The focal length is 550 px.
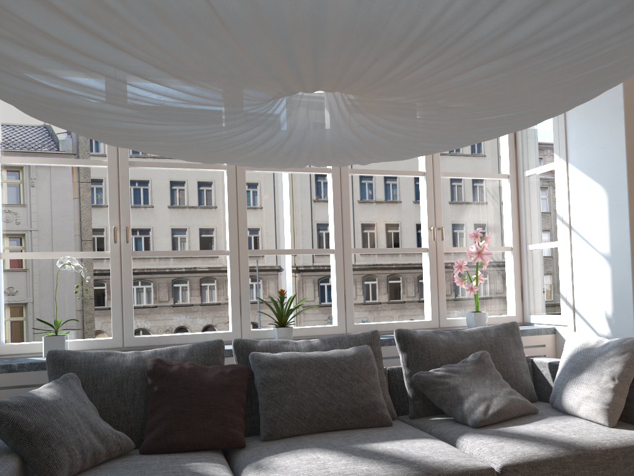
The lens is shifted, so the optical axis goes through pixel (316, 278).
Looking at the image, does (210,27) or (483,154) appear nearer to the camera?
(210,27)

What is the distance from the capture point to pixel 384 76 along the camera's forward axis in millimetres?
861

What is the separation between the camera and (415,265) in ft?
172

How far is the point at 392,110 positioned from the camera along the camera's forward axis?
42.0 inches

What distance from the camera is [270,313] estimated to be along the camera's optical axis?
56.7m

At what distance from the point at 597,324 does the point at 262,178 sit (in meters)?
55.4

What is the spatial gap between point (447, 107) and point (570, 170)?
114 inches

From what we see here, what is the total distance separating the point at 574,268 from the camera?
3.53 meters

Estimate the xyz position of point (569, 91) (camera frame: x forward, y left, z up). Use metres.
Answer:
(1.02, -0.47, 0.35)

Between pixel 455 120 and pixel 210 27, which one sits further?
pixel 455 120

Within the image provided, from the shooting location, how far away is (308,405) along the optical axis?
102 inches

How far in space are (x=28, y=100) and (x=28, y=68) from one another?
0.17m

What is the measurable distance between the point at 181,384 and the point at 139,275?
5750cm

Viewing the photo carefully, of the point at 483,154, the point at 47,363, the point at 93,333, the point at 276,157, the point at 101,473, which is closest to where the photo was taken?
the point at 276,157

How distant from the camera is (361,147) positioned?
1.29 m

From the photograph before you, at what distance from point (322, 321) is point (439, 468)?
51739 millimetres

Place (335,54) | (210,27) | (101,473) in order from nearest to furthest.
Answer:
(210,27)
(335,54)
(101,473)

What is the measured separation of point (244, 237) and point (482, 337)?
1544 millimetres

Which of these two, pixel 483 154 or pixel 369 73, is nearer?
pixel 369 73

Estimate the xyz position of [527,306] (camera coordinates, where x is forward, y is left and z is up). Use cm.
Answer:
(396, -152, -20)

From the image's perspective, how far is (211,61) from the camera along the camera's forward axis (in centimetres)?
78

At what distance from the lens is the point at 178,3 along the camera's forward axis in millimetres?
664

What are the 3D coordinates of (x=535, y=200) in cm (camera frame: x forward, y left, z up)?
(2932, -1172, 421)
